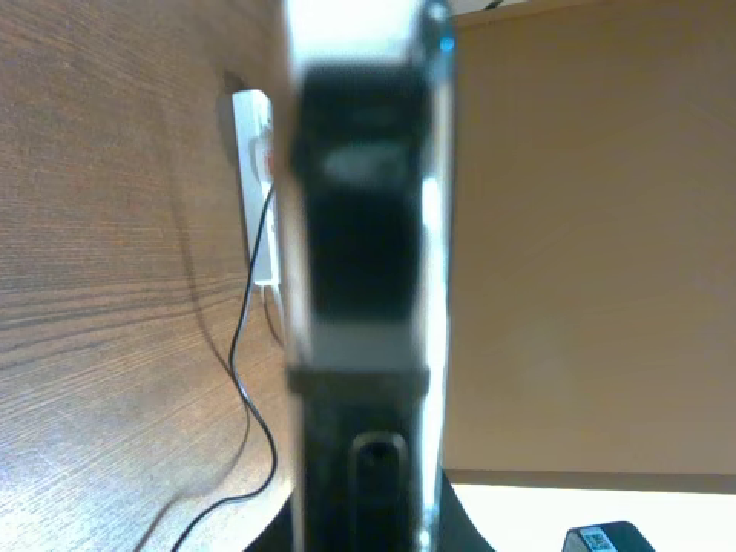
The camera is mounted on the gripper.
The depth of pixel (200,226) is 17 inches.
Of pixel (693,117) and pixel (22,322), the one in front from the camera's view is pixel (22,322).
The estimated distance from pixel (200,226) to pixel (693,117) is 31 inches.
